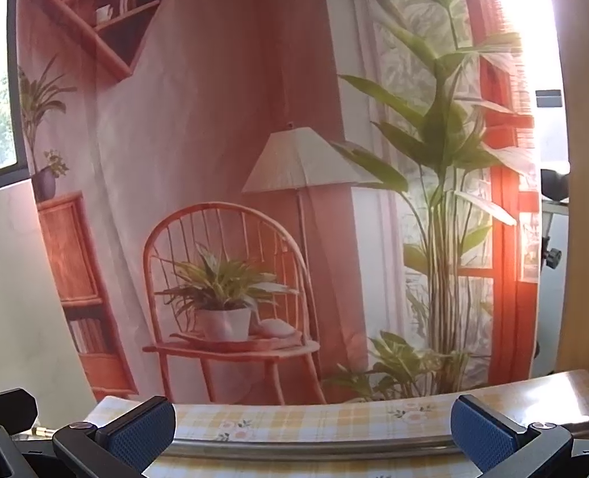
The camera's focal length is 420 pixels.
Question: For this image, determine the depth of the spot at pixel (32, 456). (in centimeters) Leave out the unit.
Answer: 7.0

Question: For this image, determine the depth of the spot at pixel (548, 210). (in centimeters) Leave out the unit.
Answer: 93.1

Question: For this image, determine the depth of the spot at pixel (264, 109). (in centimeters) Leave out the unit.
Answer: 83.6

Question: For this image, determine the depth of the spot at pixel (317, 159). (in centimeters) Leave out the unit.
Answer: 84.1

Question: For this image, determine the depth of the spot at pixel (512, 324). (in centimeters) Leave out the unit.
Answer: 81.2

Question: For this image, determine the depth of the spot at pixel (251, 350). (in centimeters) Leave out the unit.
Answer: 98.7

Question: Please report the distance between the lens and the spot at pixel (364, 239). (in centimeters) Leave out the unit.
Answer: 86.3

